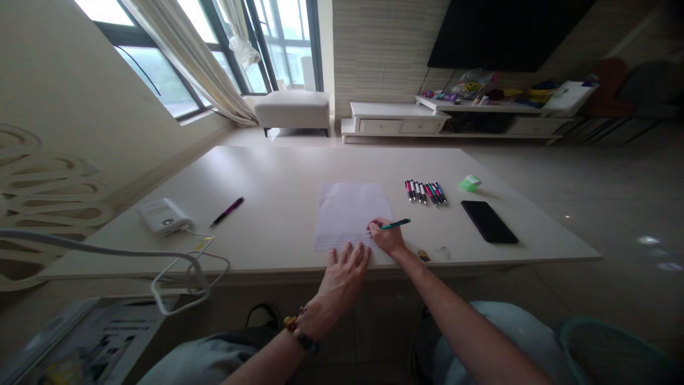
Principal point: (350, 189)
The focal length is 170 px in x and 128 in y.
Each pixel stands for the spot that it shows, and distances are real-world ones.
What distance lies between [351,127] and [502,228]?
1.602 meters

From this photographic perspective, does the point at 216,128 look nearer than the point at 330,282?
No

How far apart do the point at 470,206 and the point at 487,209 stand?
0.046 meters

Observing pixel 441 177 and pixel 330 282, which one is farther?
pixel 441 177

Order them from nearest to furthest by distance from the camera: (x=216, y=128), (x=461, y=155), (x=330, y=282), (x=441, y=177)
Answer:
(x=330, y=282) → (x=461, y=155) → (x=441, y=177) → (x=216, y=128)

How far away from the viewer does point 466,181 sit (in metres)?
0.576

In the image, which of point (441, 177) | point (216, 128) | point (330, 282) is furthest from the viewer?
point (216, 128)

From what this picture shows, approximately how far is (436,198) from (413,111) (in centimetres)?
150.5

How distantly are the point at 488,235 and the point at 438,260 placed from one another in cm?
17.7

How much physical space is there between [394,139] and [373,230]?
75.58 inches

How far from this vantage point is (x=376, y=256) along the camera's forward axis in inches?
14.86

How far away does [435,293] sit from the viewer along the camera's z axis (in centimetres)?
27.5

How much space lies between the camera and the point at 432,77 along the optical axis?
5.302 feet

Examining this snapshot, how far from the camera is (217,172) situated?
166.3cm

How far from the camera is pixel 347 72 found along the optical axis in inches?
61.43

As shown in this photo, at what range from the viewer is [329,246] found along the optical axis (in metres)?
0.396

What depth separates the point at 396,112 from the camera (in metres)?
1.594

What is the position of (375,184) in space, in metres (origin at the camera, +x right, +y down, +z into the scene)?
(0.089, -0.024, 0.597)

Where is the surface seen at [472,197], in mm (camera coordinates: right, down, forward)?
(394, 33, 545)

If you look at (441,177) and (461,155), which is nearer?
(461,155)

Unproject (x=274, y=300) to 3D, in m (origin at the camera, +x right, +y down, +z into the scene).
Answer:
(-0.344, 0.670, 0.766)

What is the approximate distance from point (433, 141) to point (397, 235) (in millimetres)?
2099

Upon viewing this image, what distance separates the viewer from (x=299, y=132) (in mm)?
1809
